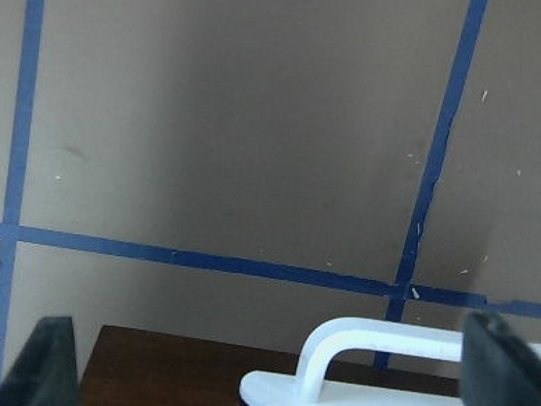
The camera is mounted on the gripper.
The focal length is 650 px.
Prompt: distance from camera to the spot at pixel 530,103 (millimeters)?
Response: About 380 millimeters.

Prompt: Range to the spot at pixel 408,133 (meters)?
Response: Depth: 0.38 meters.

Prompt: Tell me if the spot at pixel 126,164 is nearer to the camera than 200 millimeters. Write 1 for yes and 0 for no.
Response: 0

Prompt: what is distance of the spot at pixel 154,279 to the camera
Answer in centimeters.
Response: It's 39 centimeters away.

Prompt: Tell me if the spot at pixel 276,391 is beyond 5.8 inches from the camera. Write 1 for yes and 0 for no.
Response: 1

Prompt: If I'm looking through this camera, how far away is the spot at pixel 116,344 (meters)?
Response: Its depth is about 0.26 meters.

